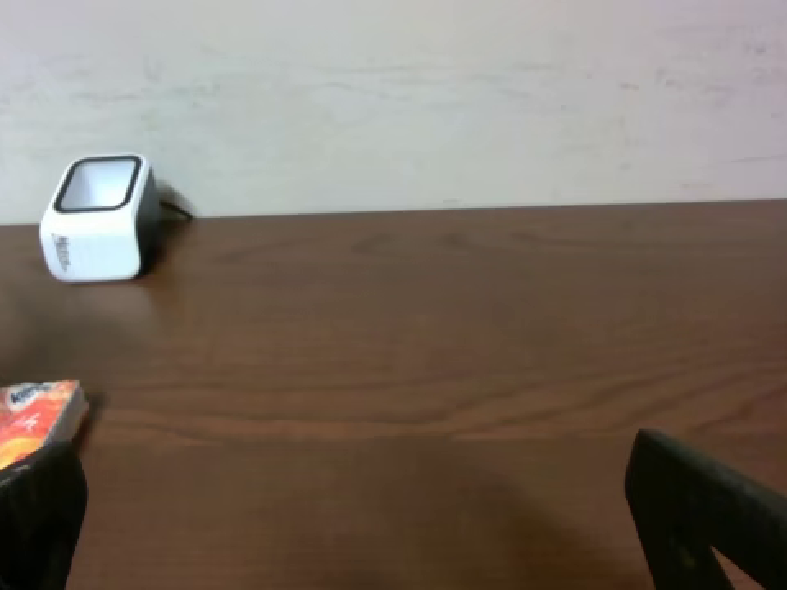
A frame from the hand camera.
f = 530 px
The range from the camera to the orange-red packet is 12 inches.
The left/right displacement of the orange-red packet relative to the tool tip is 7 inches to the left.
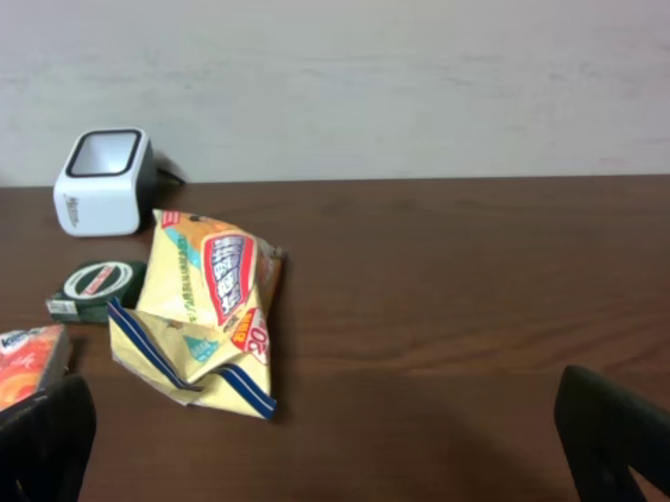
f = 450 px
The range from the camera to the white barcode scanner is 19 inches.
The left/right displacement of the yellow snack bag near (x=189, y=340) relative to the tool tip is 3 inches to the left.
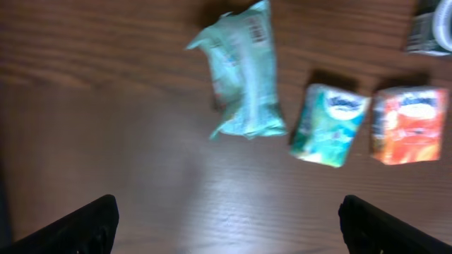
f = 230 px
The range from the camera to the orange-red packet is 8 inches.
The left/right displacement of the orange-red packet relative to the tool tip is 7 inches to the right.
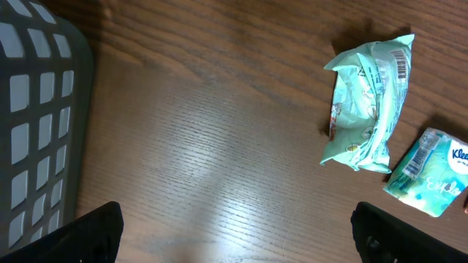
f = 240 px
The range from the camera to the teal packet near (x=373, y=66) is 7 inches.
The left/right displacement of the grey basket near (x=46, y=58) relative to the tool tip is 5 inches to the left.
